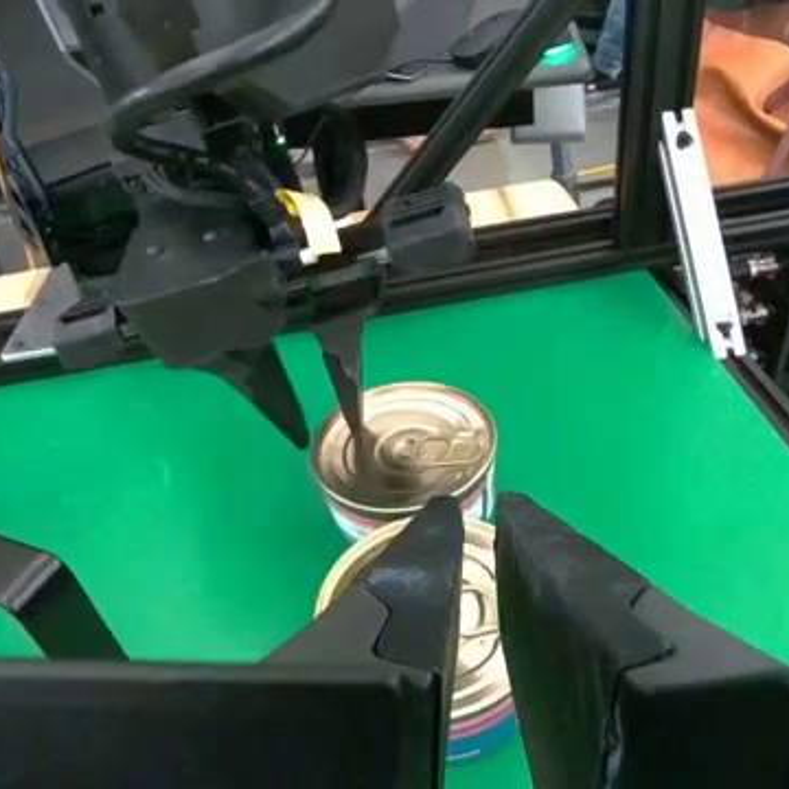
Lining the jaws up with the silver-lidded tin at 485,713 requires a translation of 0.012 m to the right and 0.119 m down.
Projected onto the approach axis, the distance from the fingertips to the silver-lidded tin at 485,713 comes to 0.086 m.
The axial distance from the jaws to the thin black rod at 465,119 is 0.336 m.
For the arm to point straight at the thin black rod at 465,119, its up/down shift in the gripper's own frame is 0.068 m up.
